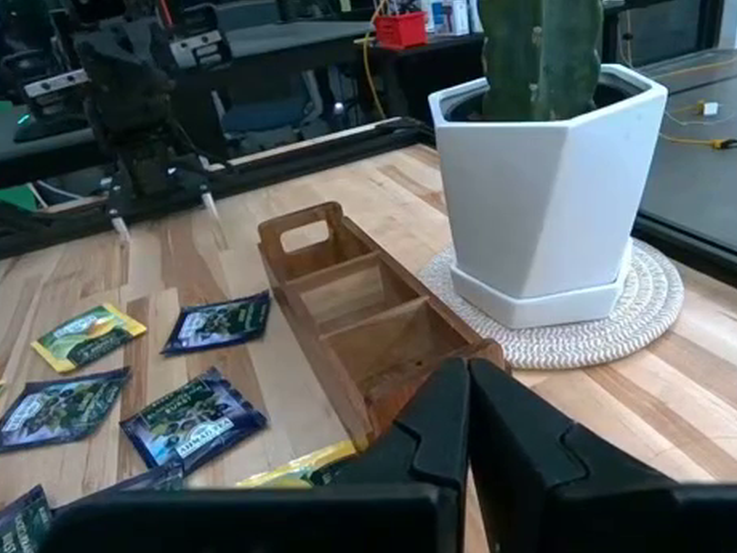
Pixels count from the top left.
finger-to-wooden tray at pixel [377, 332] gap - 20 cm.
